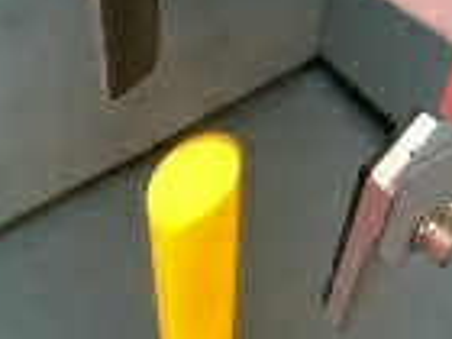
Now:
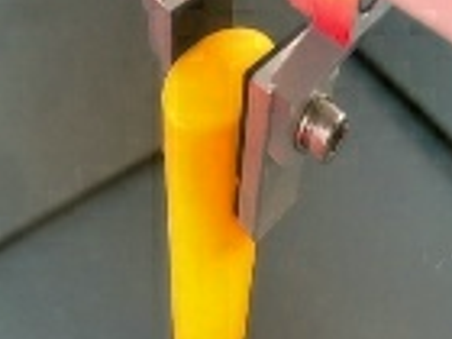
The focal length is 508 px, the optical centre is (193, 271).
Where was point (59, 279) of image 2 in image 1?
[31, 277]
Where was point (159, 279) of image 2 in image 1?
[127, 278]
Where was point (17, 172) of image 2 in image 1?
out of view
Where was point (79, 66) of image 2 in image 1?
[54, 75]
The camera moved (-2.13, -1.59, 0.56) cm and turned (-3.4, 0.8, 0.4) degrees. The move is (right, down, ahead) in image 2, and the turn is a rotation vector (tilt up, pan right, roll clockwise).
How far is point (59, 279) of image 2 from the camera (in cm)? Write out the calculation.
Same point in image 1: (31, 277)
Lens distortion: small
With the camera's turn undone = (31, 277) rotated by (3.4, -0.8, -0.4) degrees = (23, 248)
Parallax in x = 23 - 59 = -36 px
Pixels from centre = 23 - 193 = -170 px
Depth = (focal length · move right - pixels from centre · move ahead) / parallax = (508 · (-2.13) - (-170) · 0.56) / (-36) = (-1082.04 - (-95.2)) / (-36) = -986.84 / (-36) = 27.4 cm
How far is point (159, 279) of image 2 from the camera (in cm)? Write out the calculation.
Same point in image 1: (127, 278)
Lens distortion: small
With the camera's turn undone = (127, 278) rotated by (3.4, -0.8, -0.4) degrees = (120, 248)
Parallax in x = 120 - 159 = -39 px
Pixels from centre = 120 - 193 = -73 px
Depth = (focal length · move right - pixels from centre · move ahead) / parallax = (508 · (-2.13) - (-73) · 0.56) / (-39) = (-1082.04 - (-40.88)) / (-39) = -1041.16 / (-39) = 26.7 cm
